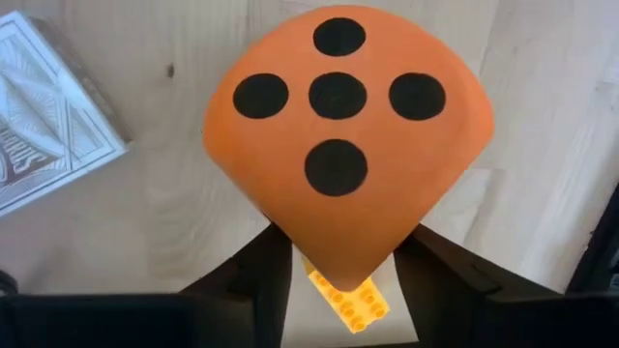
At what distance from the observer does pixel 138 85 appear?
0.503 feet

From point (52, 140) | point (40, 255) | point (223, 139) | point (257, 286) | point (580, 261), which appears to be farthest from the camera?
point (580, 261)

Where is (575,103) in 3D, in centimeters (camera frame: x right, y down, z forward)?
(18.3, -5.0, 21.5)

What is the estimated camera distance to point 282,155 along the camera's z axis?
0.082m

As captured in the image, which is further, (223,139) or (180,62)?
(180,62)

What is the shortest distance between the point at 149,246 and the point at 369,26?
16.7cm

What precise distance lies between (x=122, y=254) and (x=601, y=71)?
1.075ft

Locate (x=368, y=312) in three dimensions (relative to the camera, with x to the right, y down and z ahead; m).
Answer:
(0.038, 0.092, 0.211)

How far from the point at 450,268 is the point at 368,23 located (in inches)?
2.83

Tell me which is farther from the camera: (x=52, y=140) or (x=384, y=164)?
(x=52, y=140)

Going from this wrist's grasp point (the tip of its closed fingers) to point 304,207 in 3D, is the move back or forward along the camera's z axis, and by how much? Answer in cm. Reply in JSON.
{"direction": "back", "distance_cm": 3.0}

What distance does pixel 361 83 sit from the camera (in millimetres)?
87

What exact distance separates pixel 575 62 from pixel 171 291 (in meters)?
0.299

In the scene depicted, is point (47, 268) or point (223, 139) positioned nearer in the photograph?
point (223, 139)

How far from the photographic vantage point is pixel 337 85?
0.087 metres

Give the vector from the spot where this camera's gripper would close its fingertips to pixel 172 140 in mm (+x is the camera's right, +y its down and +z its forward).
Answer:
(-84, -37, 57)

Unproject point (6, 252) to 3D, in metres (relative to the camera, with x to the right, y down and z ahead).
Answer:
(-0.162, 0.041, 0.166)

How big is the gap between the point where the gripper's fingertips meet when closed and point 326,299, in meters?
0.134

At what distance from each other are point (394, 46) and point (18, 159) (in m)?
0.162

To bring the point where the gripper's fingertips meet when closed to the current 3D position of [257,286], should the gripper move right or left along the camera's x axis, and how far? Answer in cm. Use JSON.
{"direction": "left", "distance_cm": 2.1}

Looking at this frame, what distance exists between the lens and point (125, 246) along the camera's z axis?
0.179 meters

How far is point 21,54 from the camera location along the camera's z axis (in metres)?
0.125

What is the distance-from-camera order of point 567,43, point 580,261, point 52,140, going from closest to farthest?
point 52,140, point 567,43, point 580,261

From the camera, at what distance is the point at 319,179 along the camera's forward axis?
80mm

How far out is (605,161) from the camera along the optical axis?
239mm

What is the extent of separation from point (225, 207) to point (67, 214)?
0.082 meters

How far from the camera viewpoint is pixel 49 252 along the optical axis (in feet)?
0.560
